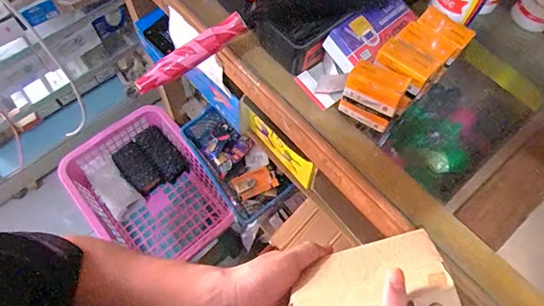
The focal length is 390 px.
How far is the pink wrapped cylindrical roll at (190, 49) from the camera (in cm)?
38.3
